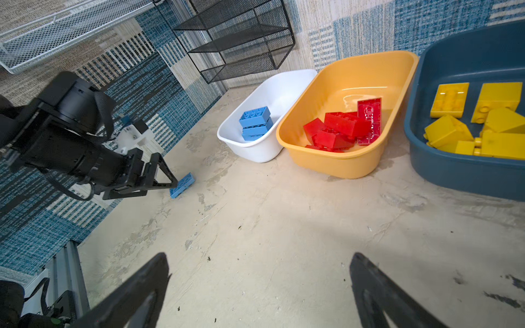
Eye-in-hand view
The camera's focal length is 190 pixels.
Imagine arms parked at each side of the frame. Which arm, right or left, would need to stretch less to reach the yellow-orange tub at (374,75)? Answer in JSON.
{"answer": "right"}
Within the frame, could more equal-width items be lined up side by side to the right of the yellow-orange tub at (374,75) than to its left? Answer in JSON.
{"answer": "no"}
